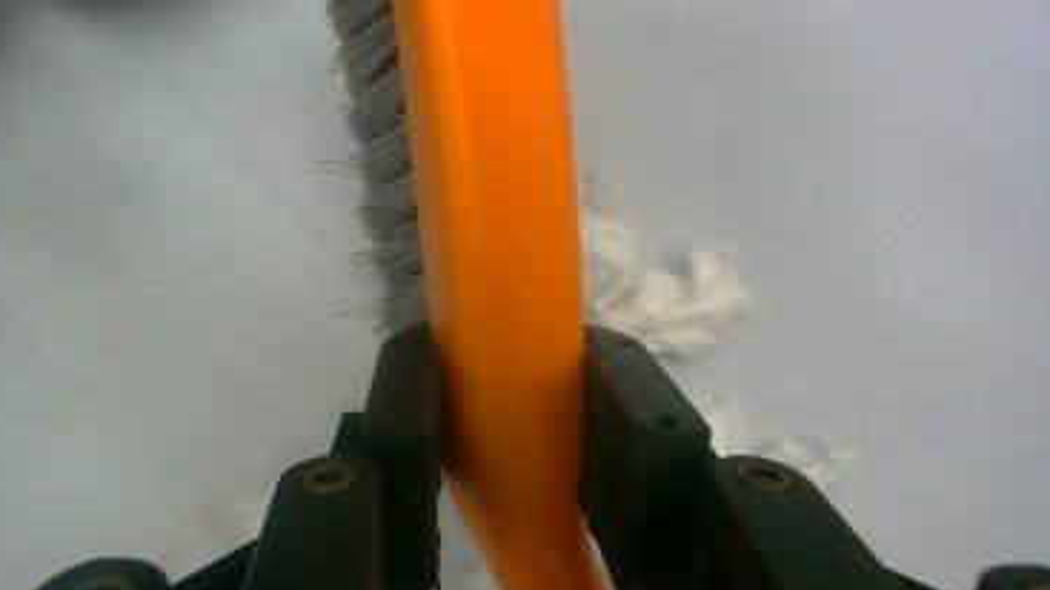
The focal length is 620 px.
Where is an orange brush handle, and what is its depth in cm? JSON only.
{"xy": [496, 287], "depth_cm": 8.9}
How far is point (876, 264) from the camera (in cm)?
18.0
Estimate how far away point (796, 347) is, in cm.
18.2
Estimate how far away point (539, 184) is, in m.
0.087
